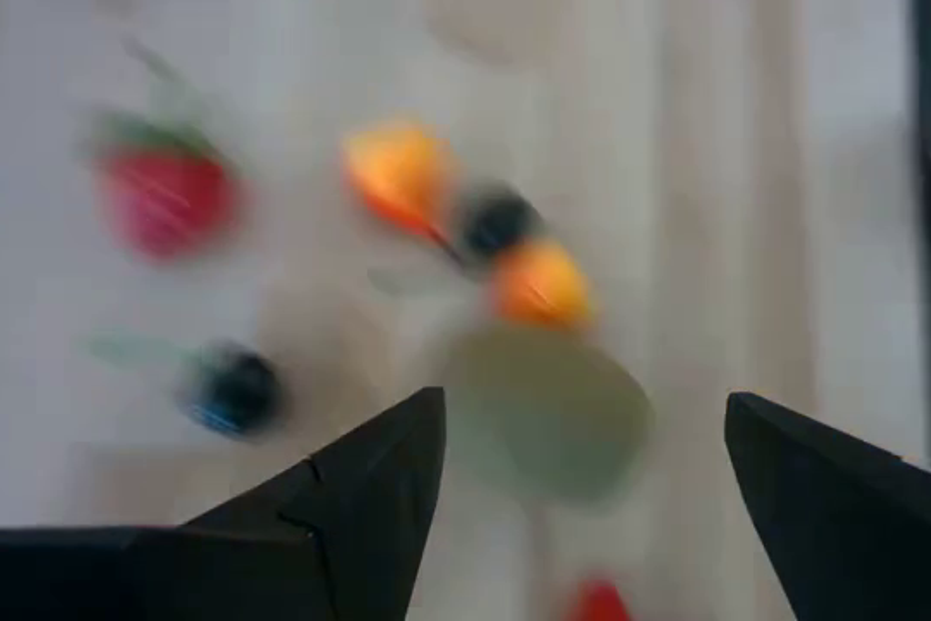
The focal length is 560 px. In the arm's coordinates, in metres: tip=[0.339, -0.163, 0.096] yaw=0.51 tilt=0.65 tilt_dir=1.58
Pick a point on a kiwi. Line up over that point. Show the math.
Kiwi: pixel (547, 414)
Going straight down, the gripper lands at: (530, 417)
Offset right in the picture ≈ 0.005 m
Offset up in the picture ≈ 0.001 m
Picture right, in the arm's axes = (cos(yaw), sin(yaw)) = (cos(0.51), sin(0.51)) = (0.873, 0.488)
Picture up, in the arm's axes = (-sin(yaw), cos(yaw)) = (-0.488, 0.873)
Move = offset right * picture right + offset up * picture up = 0.005 * (0.873, 0.488) + 0.001 * (-0.488, 0.873) = (0.004, 0.003) m
Goal = tip + move = (0.339, -0.163) + (0.004, 0.003) = (0.343, -0.160) m
Length of the move = sqrt(0.004^2 + 0.003^2) = 0.005 m
Lined up before the move (within 0.02 m)? 0.005 < 0.02, so yes
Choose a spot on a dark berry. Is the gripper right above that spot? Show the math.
Dark berry: pixel (495, 219)
Going straight down, the gripper lands at: (530, 417)
Offset right in the picture ≈ -0.003 m
Offset up in the picture ≈ 0.062 m
Picture right, in the arm's axes = (cos(yaw), sin(yaw)) = (cos(0.51), sin(0.51)) = (0.873, 0.488)
Picture up, in the arm's axes = (-sin(yaw), cos(yaw)) = (-0.488, 0.873)
Move = offset right * picture right + offset up * picture up = -0.003 * (0.873, 0.488) + 0.062 * (-0.488, 0.873) = (-0.033, 0.053) m
Goal = tip + move = (0.339, -0.163) + (-0.033, 0.053) = (0.306, -0.110) m
Length of the move = sqrt((-0.033)^2 + 0.053^2) = 0.062 m
Lined up (within 0.02 m)? 0.062 >= 0.02, so no
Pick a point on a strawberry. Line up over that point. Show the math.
Strawberry: pixel (162, 195)
Going straight down, the gripper lands at: (530, 417)
Offset right in the picture ≈ -0.093 m
Offset up in the picture ≈ 0.055 m
Picture right, in the arm's axes = (cos(yaw), sin(yaw)) = (cos(0.51), sin(0.51)) = (0.873, 0.488)
Picture up, in the arm's axes = (-sin(yaw), cos(yaw)) = (-0.488, 0.873)
Move = offset right * picture right + offset up * picture up = -0.093 * (0.873, 0.488) + 0.055 * (-0.488, 0.873) = (-0.108, 0.003) m
Goal = tip + move = (0.339, -0.163) + (-0.108, 0.003) = (0.231, -0.160) m
Length of the move = sqrt((-0.108)^2 + 0.003^2) = 0.108 m
Lined up before the move (within 0.02 m)? 0.108 >= 0.02, so no
